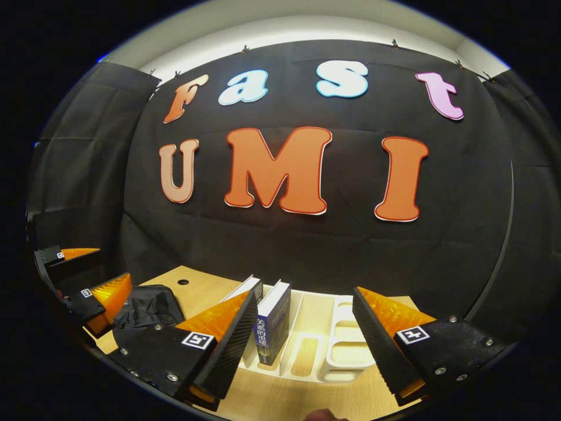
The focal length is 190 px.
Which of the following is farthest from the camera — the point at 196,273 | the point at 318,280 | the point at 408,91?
the point at 196,273

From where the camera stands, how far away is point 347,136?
0.467 metres

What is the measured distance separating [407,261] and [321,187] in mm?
407

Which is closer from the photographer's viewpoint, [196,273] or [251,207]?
[251,207]

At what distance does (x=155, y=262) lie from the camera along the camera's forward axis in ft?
2.963

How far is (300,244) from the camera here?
1.979ft

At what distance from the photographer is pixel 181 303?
527 mm

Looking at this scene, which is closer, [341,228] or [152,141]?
[341,228]

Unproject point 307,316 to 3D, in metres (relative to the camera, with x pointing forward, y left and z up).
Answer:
(0.409, -0.064, -0.311)

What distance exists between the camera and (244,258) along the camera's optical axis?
0.700 meters

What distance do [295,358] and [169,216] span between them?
2.691 feet

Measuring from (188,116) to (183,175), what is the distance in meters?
0.289

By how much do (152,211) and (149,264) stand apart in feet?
1.176

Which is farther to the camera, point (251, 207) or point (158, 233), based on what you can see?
point (158, 233)

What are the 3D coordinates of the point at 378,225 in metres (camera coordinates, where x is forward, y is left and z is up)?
(0.505, -0.292, -0.052)

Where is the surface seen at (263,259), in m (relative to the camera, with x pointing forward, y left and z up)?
(0.673, 0.064, -0.207)

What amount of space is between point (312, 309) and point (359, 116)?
2.007 feet

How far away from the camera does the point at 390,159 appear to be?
0.441m

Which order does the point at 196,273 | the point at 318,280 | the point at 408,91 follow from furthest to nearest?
the point at 196,273
the point at 318,280
the point at 408,91

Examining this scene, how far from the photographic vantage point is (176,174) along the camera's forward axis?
71.2cm

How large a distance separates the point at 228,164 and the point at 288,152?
0.218 meters

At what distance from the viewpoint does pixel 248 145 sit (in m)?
0.566

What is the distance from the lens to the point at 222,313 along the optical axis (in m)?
0.104
